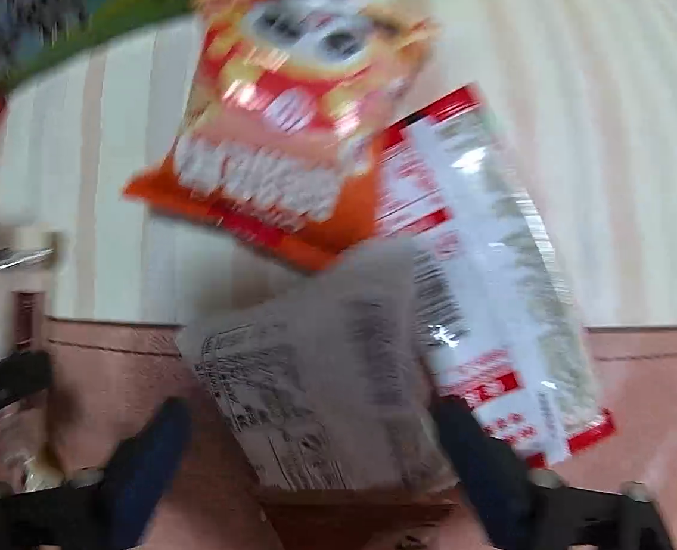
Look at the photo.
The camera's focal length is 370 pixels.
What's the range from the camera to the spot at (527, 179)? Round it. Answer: Depth: 11 cm.
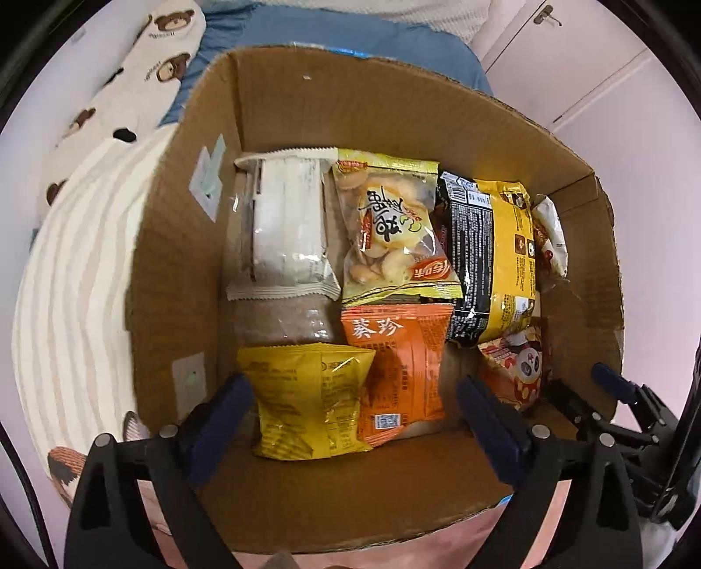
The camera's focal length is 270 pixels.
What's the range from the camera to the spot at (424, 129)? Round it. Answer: Depth: 17 cm.
